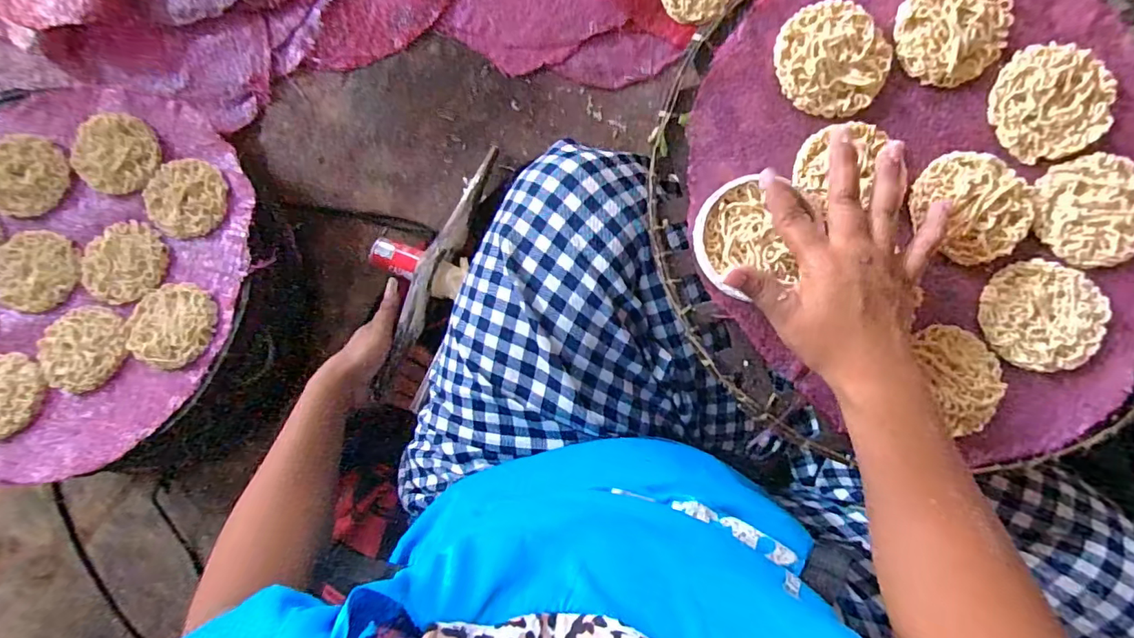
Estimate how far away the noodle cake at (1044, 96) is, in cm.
36.1
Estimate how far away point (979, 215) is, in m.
0.359
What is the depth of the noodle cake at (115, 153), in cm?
49.1
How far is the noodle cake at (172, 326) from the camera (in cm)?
47.4
